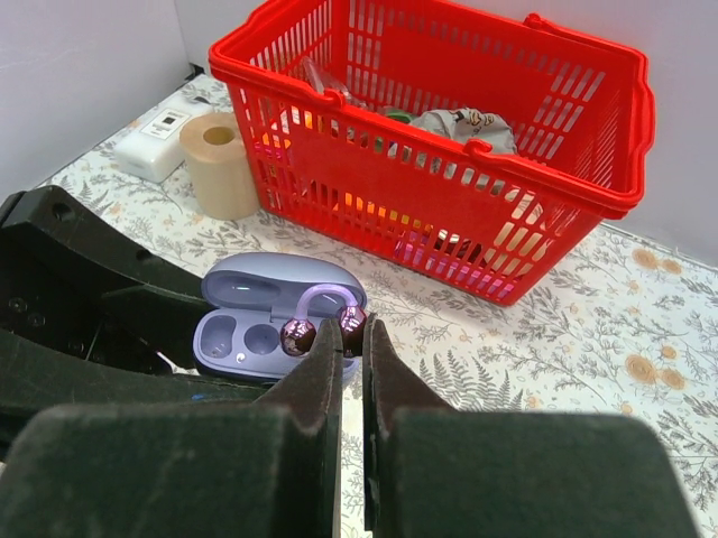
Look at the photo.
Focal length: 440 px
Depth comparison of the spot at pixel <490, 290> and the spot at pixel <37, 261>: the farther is the spot at pixel <490, 290>.
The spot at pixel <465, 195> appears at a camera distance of 456 millimeters.
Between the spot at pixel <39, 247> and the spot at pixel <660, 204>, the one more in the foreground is the spot at pixel <39, 247>.
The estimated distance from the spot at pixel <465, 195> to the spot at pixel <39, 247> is 384 millimeters.
